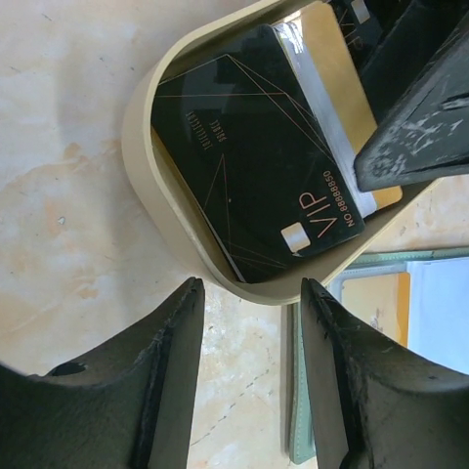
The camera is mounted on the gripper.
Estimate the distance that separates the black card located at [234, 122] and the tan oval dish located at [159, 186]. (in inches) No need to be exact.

Approximately 2 in

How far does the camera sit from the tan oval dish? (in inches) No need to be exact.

Approximately 5 in

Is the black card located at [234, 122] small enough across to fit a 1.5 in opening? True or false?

False

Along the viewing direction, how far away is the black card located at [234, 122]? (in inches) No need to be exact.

Approximately 6 in

